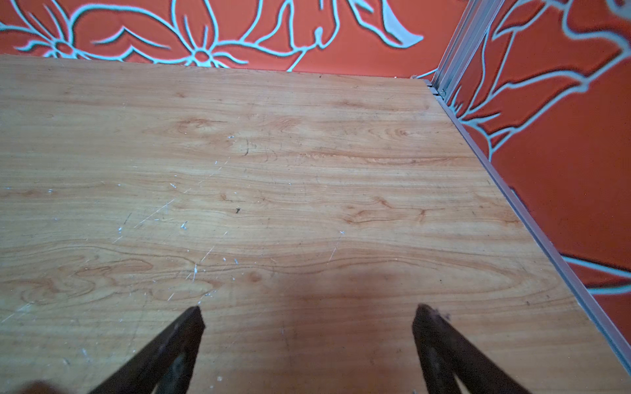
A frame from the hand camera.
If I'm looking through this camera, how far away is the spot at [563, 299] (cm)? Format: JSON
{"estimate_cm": 18.0}
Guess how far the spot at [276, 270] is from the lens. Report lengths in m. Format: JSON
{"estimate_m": 0.178}
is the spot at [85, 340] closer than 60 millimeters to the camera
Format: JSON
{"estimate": false}
